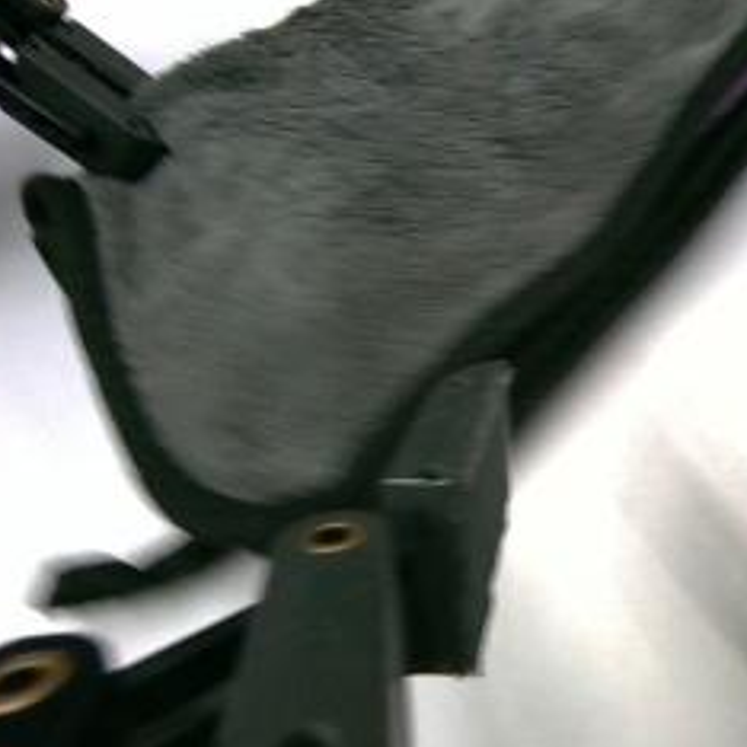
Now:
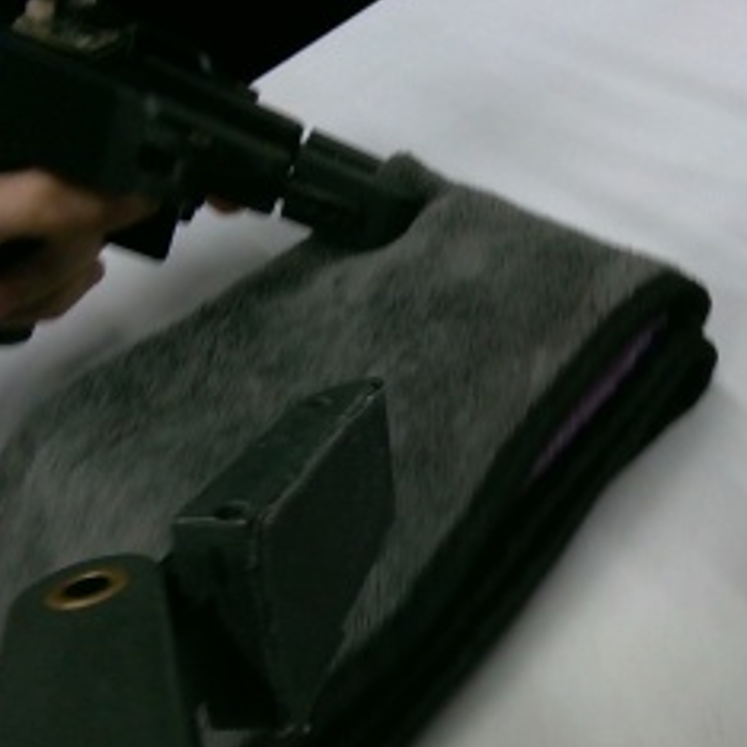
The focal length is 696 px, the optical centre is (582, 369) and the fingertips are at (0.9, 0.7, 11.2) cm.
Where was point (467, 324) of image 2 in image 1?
[603, 43]
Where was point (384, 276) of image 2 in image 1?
[504, 12]
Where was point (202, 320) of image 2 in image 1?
[298, 20]
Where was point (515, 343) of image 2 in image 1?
[658, 49]
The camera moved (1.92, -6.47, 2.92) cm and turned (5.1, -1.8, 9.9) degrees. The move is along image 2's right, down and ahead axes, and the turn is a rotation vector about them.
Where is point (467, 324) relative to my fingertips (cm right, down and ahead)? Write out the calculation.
Same point in image 1: (603, 43)
Lens distortion: small
Without the rotation = (603, 43) rotated by (-5.1, 1.8, -9.9) degrees = (575, 115)
Disparity in y = 115 - 324 = -209 px
Pixels from centre = 115 - 369 = -254 px
Depth = (focal length * move down - pixels from centre * move ahead) / disparity = (696 * (-6.47) - (-254) * 2.92) / (-209) = (-4503.12 - (-741.68)) / (-209) = -3761.44 / (-209) = 18.0 cm
Right of the camera = (x - centre x) * depth / focal length = (467 - 582) * 18.0 / 696 = -3.0 cm
Down from the camera = (y - centre y) * depth / focal length = (324 - 369) * 18.0 / 696 = -1.2 cm
From the fingertips = (right, down, depth) - fingertips = (-3.0, -1.2, 18.0) - (0.9, 0.7, 11.2) = (-3.9, -1.9, 6.8) cm
Between the fingers? no
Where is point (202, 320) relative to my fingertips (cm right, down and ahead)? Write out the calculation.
Same point in image 1: (298, 20)
Lens distortion: small
Without the rotation = (298, 20) rotated by (-5.1, 1.8, -9.9) degrees = (285, 147)
Disparity in y = 147 - 320 = -173 px
Pixels from centre = 147 - 369 = -222 px
Depth = (focal length * move down - pixels from centre * move ahead) / disparity = (696 * (-6.47) - (-222) * 2.92) / (-173) = (-4503.12 - (-648.24)) / (-173) = -3854.88 / (-173) = 22.3 cm
Right of the camera = (x - centre x) * depth / focal length = (202 - 582) * 22.3 / 696 = -12.2 cm
Down from the camera = (y - centre y) * depth / focal length = (320 - 369) * 22.3 / 696 = -1.6 cm
From the fingertips = (right, down, depth) - fingertips = (-12.2, -1.6, 22.3) - (0.9, 0.7, 11.2) = (-13.1, -2.3, 11.1) cm
Between the fingers? no
